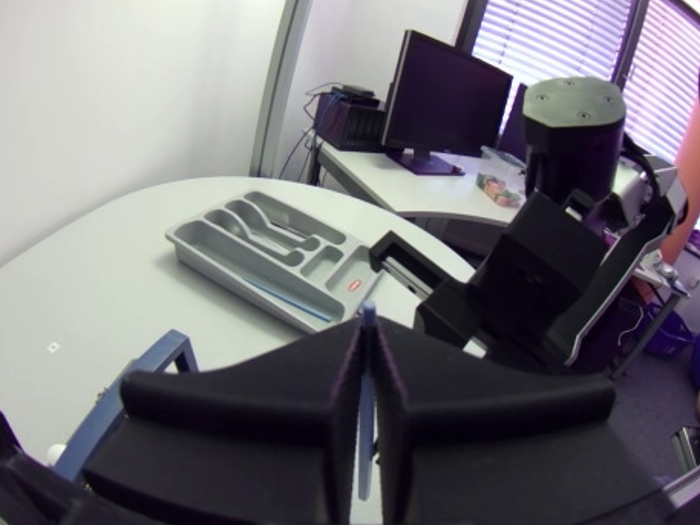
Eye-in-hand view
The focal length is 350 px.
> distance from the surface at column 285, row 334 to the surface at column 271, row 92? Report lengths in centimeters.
68.2 centimeters.
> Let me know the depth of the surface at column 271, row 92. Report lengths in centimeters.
86.7 centimeters.
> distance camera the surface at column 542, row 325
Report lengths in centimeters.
14.8 centimeters.
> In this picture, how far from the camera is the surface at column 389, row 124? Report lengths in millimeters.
1195 millimeters.
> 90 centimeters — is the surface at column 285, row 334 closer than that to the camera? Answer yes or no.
Yes.
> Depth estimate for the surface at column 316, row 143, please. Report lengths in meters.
1.444 meters.
